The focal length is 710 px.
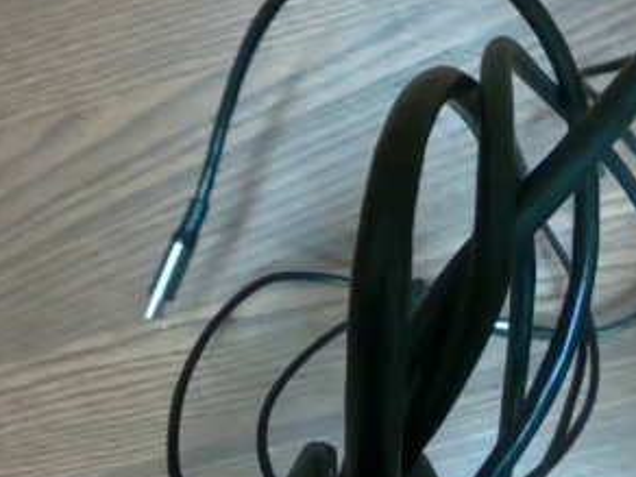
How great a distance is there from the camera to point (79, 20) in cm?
38.7

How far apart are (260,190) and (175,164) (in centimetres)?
4.8

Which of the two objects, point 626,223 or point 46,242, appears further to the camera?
point 46,242

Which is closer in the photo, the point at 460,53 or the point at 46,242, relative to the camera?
the point at 460,53

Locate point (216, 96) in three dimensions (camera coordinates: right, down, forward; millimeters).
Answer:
(-53, -75, 382)

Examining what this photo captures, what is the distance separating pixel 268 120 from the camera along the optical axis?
380 mm

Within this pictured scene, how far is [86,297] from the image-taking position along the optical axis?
0.393 meters

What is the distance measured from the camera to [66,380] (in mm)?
396

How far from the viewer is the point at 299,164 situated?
1.245ft

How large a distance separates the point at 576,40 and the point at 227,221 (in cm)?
20.9

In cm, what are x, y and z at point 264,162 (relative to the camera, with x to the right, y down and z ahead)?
(-2.8, -4.1, 38.1)

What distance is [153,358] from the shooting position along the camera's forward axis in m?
0.391

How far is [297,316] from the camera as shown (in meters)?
0.383

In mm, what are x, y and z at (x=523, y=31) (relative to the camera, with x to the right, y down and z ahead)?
(110, -110, 367)

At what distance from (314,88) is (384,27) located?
0.049 metres

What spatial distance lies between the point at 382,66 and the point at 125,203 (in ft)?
0.511

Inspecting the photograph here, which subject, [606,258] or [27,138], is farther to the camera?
[27,138]

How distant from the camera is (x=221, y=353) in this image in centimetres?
38.8

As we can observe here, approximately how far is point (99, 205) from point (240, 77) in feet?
0.337

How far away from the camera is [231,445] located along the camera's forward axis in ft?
1.277

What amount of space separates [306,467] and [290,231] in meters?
0.298
